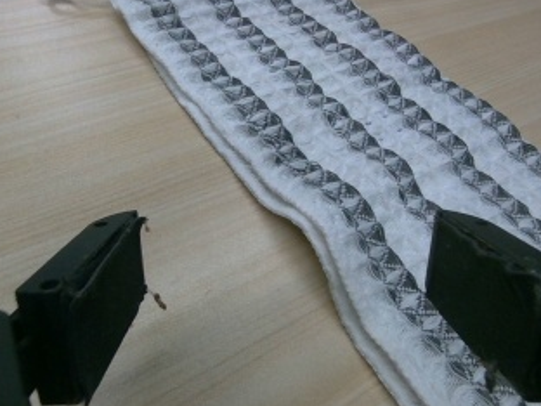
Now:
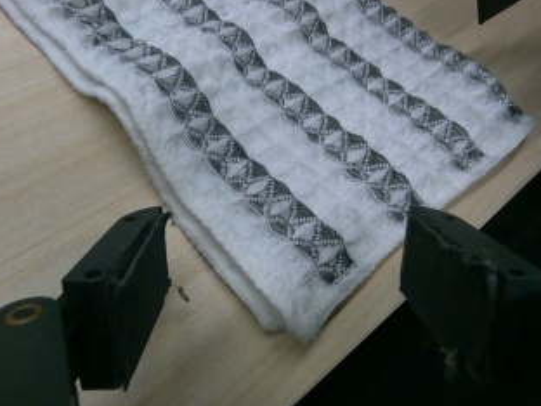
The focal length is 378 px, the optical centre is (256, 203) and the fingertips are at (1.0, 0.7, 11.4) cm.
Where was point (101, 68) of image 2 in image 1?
[287, 189]
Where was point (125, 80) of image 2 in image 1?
[315, 206]
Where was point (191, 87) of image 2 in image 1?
[370, 217]
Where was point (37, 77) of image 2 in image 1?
[222, 186]
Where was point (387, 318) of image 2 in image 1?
out of view
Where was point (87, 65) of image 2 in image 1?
[274, 183]
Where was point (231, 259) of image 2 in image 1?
[417, 396]
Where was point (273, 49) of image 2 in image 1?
[427, 178]
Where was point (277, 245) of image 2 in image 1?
[459, 387]
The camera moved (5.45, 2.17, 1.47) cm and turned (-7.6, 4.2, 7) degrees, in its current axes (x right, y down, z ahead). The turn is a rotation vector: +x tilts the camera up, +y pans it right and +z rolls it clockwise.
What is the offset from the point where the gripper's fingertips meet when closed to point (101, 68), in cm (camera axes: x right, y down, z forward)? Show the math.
In image 1: (287, 189)
Lens distortion: small
With the camera's turn undone = (287, 189) rotated by (7.6, -4.2, -7) degrees = (254, 136)
Disparity in x = 254 - 101 = 153 px
Pixels from centre = 254 - 256 = -2 px
Depth = (focal length * move right - pixels from centre * move ahead) / disparity = (378 * 5.45 - (-2) * 1.47) / 153 = (2060.1 - (-2.94)) / 153 = 2063.04 / 153 = 13.5 cm
Right of the camera = (x - centre x) * depth / focal length = (101 - 256) * 13.5 / 378 = -5.5 cm
Down from the camera = (y - centre y) * depth / focal length = (68 - 203) * 13.5 / 378 = -4.8 cm
Offset = (right, down, depth) - fingertips = (-5.5, -4.8, 13.5) - (1.0, 0.7, 11.4) = (-6.5, -5.5, 2.1) cm
Between the fingers? no
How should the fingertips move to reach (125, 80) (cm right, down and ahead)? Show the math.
In image 1: (315, 206)
Lens distortion: small
With the camera's turn undone = (315, 206) rotated by (7.6, -4.2, -7) degrees = (284, 150)
Disparity in x = 284 - 125 = 159 px
Pixels from centre = 284 - 256 = 28 px
Depth = (focal length * move right - pixels from centre * move ahead) / disparity = (378 * 5.45 - 28 * 1.47) / 159 = (2060.1 - 41.16) / 159 = 2018.94 / 159 = 12.7 cm
Right of the camera = (x - centre x) * depth / focal length = (125 - 256) * 12.7 / 378 = -4.4 cm
Down from the camera = (y - centre y) * depth / focal length = (80 - 203) * 12.7 / 378 = -4.1 cm
Offset = (right, down, depth) - fingertips = (-4.4, -4.1, 12.7) - (1.0, 0.7, 11.4) = (-5.4, -4.8, 1.3) cm
Between the fingers? no
